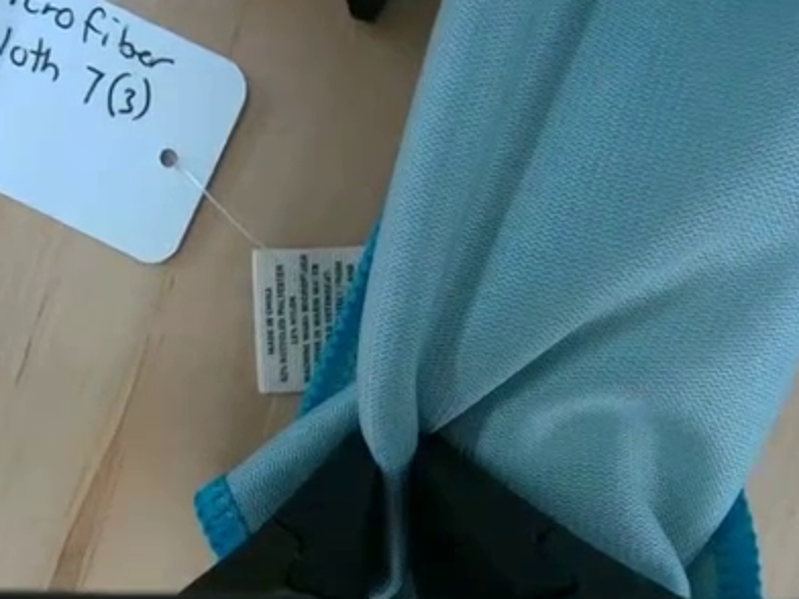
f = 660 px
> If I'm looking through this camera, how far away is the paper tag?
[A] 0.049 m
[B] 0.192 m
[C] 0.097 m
C
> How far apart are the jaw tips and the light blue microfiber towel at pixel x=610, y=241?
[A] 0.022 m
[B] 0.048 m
B
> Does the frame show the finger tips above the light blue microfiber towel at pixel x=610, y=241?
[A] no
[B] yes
A
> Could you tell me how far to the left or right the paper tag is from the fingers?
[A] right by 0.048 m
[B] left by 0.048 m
B
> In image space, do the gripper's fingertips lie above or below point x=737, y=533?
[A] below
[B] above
B
